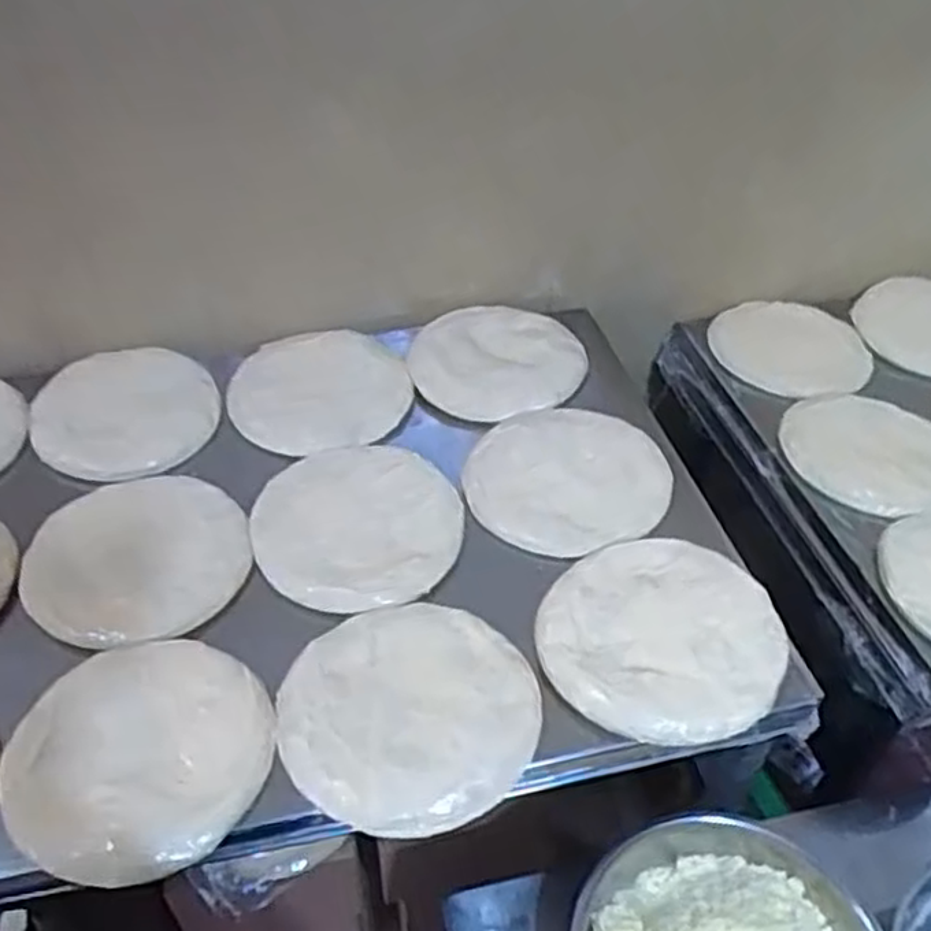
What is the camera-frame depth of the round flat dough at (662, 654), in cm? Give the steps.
Edge pixels: (535, 642), (789, 642)
Actual size across the line of sight: about 22.5 cm
Apparent size = 789 - 535 = 254 px
Focal length: about 890 px
Depth = focal length * actual size / apparent size = 890 * 22.5 / 254 = 78.8 cm
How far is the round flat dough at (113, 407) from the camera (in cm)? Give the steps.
Edge pixels: (28, 427), (222, 402)
Actual size across the line of sight: about 22.9 cm
Apparent size = sqrt((222 - 28)^2 + (427 - 402)^2) = 196 px
Depth = focal length * actual size / apparent size = 890 * 22.9 / 196 = 104.0 cm
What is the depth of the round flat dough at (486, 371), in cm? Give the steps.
Edge pixels: (406, 361), (589, 361)
Actual size across the line of sight: about 22.6 cm
Apparent size = 589 - 406 = 183 px
Depth = focal length * actual size / apparent size = 890 * 22.6 / 183 = 109.9 cm
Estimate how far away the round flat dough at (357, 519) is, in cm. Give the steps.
Edge pixels: (249, 530), (465, 530)
Actual size across the line of sight: about 22.1 cm
Apparent size = 465 - 249 = 216 px
Depth = focal length * actual size / apparent size = 890 * 22.1 / 216 = 91.1 cm
